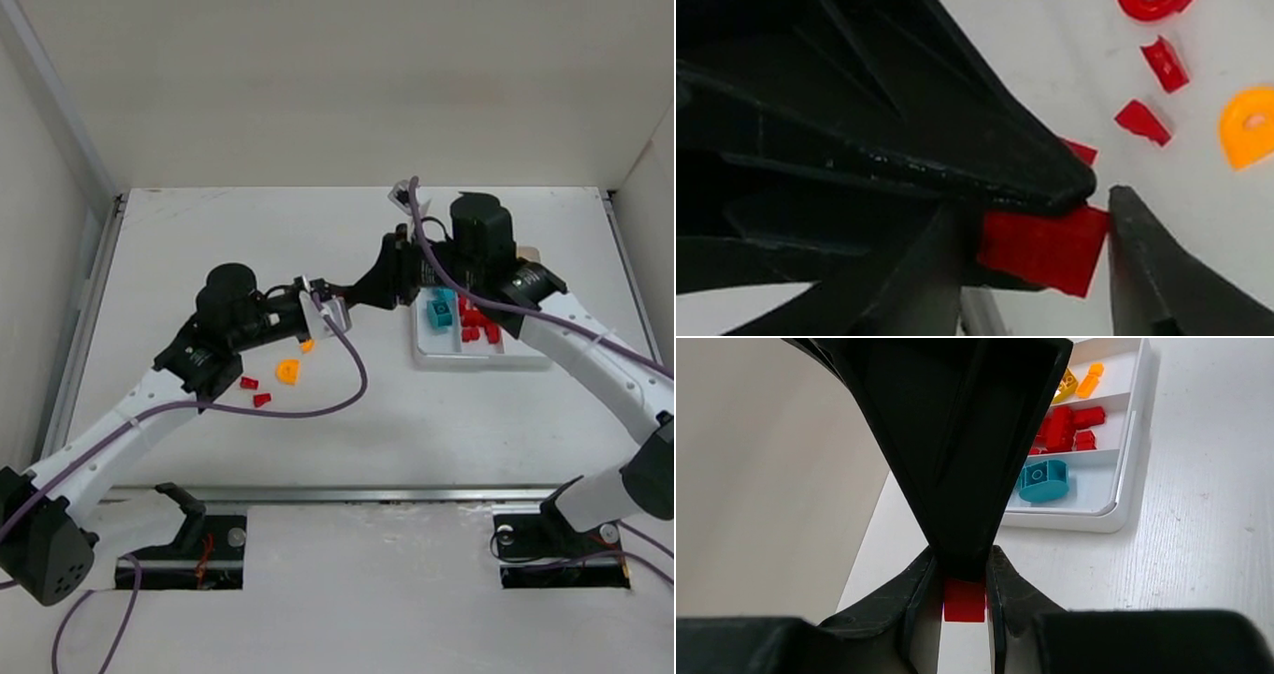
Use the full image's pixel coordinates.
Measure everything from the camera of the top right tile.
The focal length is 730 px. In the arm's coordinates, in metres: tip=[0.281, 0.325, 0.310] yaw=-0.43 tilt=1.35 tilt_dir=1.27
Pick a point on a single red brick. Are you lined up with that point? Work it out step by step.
Single red brick: at (1044, 249)
Spot straight below the gripper: (1036, 204)
Gap right in the image ~ 0.002 m
Gap up in the image ~ -0.009 m
Image right, in the arm's axes = (cos(yaw), sin(yaw)) = (cos(-0.43), sin(-0.43)) = (0.909, -0.417)
Image up, in the arm's axes = (-sin(yaw), cos(yaw)) = (0.417, 0.909)
Move = gap right * image right + gap up * image up = 0.002 * (0.909, -0.417) + (-0.009) * (0.417, 0.909) = (-0.002, -0.009) m
New position = tip + move = (0.281, 0.325) + (-0.002, -0.009) = (0.279, 0.316) m
Distance to move = sqrt((-0.002)**2 + (-0.009)**2) = 0.009 m
Lined up (within 0.02 m)? 0.009 < 0.02, so yes
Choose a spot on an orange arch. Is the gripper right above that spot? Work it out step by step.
Orange arch: at (1261, 124)
Spot straight below the gripper: (1036, 204)
Gap right in the image ~ -0.024 m, ignoring height (the point only appears right of the landing spot because of the viewpoint)
Gap up in the image ~ 0.126 m
Image right, in the arm's axes = (cos(yaw), sin(yaw)) = (cos(-0.43), sin(-0.43)) = (0.909, -0.417)
Image up, in the arm's axes = (-sin(yaw), cos(yaw)) = (0.417, 0.909)
Move = gap right * image right + gap up * image up = -0.024 * (0.909, -0.417) + 0.126 * (0.417, 0.909) = (0.031, 0.125) m
New position = tip + move = (0.281, 0.325) + (0.031, 0.125) = (0.312, 0.450) m
Distance to move = sqrt(0.031**2 + 0.125**2) = 0.129 m
Lined up (within 0.02 m)? 0.129 >= 0.02, so no
